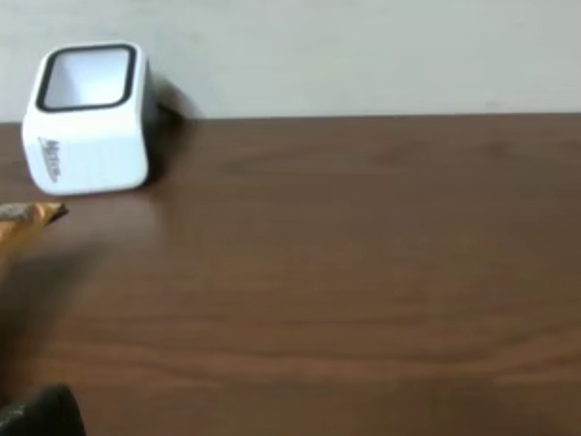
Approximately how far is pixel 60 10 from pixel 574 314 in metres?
0.510

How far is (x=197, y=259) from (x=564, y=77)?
38.0cm

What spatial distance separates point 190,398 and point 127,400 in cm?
3.2

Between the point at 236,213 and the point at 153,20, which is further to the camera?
the point at 153,20

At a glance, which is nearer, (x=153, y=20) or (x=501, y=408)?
(x=501, y=408)

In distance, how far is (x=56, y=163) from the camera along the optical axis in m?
0.505

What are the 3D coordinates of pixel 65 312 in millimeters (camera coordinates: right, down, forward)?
(-133, 57, 399)

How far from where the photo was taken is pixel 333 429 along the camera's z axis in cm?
29.6

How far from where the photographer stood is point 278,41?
0.580m

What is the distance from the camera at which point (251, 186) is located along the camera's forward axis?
51.1 centimetres

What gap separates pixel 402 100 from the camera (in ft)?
1.942

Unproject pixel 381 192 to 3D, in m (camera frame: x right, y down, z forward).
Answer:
(0.072, -0.020, 0.481)

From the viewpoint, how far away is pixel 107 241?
0.463 metres

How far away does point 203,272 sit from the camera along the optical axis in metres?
0.418

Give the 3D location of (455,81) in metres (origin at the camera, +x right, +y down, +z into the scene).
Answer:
(0.158, -0.131, 0.574)

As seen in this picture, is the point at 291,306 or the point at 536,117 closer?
the point at 291,306

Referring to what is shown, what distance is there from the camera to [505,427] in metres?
0.283

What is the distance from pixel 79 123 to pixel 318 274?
0.734ft

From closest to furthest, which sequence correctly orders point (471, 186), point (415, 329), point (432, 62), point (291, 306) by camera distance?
1. point (415, 329)
2. point (291, 306)
3. point (471, 186)
4. point (432, 62)

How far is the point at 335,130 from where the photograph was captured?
23.16 inches

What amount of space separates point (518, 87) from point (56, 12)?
0.432m

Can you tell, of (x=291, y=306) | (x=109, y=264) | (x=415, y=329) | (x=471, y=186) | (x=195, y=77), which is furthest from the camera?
(x=195, y=77)

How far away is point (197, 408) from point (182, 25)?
38.3 centimetres
